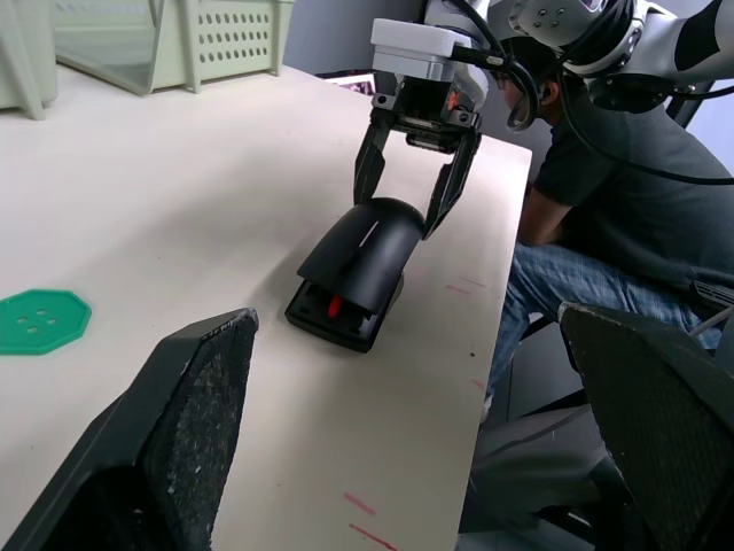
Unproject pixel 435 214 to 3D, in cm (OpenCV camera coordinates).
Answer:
(4.6, -4.3, 30.7)

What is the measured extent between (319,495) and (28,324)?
0.165 m

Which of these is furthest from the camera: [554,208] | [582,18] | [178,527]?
[554,208]

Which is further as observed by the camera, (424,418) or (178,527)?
(424,418)

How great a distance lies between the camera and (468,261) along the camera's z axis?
391 millimetres

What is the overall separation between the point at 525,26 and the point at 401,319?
241 mm

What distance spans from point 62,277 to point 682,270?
1004mm

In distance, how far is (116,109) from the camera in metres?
0.475

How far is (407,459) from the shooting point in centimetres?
21.5

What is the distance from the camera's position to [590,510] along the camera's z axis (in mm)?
402

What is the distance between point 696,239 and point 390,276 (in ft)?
2.757

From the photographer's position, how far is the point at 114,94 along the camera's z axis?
19.96 inches

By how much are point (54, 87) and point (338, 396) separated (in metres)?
0.427

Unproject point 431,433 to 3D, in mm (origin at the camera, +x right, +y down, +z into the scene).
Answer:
(33, 80, 232)

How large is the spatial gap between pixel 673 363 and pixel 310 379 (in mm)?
194

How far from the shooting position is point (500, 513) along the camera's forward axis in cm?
47.2

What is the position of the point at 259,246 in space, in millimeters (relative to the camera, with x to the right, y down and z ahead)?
(-79, -23, 331)

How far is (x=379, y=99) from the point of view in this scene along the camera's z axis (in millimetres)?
318

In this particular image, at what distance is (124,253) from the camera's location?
28.7 cm

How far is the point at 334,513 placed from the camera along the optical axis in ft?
0.610

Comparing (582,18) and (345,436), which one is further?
(582,18)

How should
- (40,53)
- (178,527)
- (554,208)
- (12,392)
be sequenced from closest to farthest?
(178,527)
(12,392)
(40,53)
(554,208)

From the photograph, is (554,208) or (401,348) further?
(554,208)
